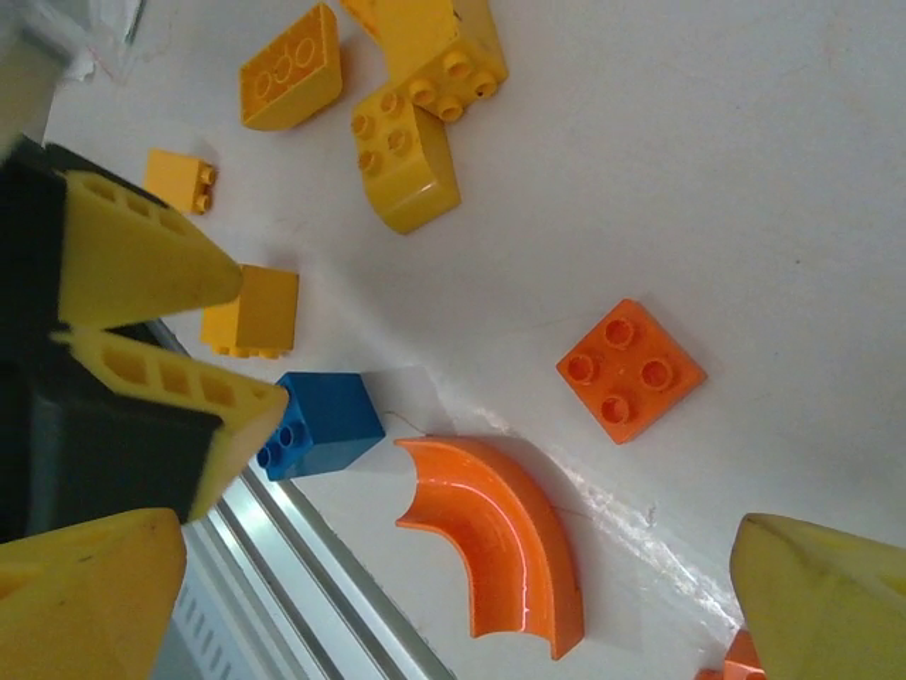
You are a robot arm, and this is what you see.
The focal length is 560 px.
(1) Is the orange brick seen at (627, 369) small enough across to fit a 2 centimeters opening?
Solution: no
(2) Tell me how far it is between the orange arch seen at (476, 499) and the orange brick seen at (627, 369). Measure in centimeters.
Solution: 6.9 centimeters
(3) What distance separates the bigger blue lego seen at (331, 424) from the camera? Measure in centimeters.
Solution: 21.4 centimeters
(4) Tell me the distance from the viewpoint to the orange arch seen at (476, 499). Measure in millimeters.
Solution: 191 millimeters
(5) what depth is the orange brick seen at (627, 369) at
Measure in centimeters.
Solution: 16.3 centimeters
